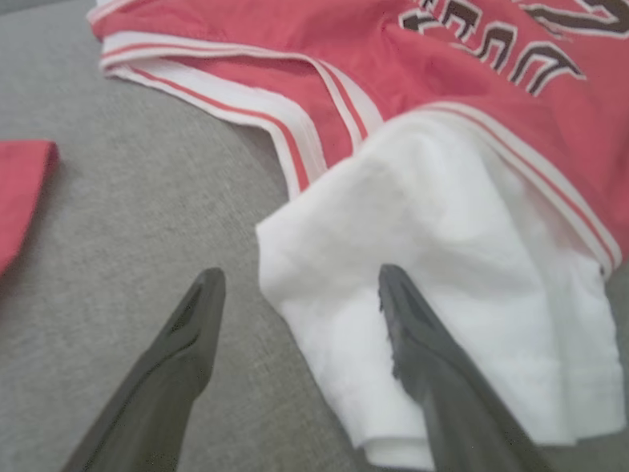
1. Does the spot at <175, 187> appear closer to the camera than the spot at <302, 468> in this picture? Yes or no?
no
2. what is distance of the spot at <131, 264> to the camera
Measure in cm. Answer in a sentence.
From the look of it, the spot at <131, 264> is 13.0 cm from the camera.
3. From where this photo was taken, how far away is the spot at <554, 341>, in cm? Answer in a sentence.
The range from the camera to the spot at <554, 341> is 9.4 cm.
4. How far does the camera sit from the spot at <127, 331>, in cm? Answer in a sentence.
Along the camera's viewing axis, the spot at <127, 331> is 11.7 cm out.
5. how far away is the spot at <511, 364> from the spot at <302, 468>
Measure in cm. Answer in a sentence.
The actual distance between the spot at <302, 468> and the spot at <511, 364> is close to 6.0 cm.
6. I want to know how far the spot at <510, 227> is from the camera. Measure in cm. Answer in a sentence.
In camera coordinates, the spot at <510, 227> has a depth of 9.9 cm.
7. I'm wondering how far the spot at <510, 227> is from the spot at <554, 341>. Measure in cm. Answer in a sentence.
From the spot at <554, 341> to the spot at <510, 227> it is 2.9 cm.
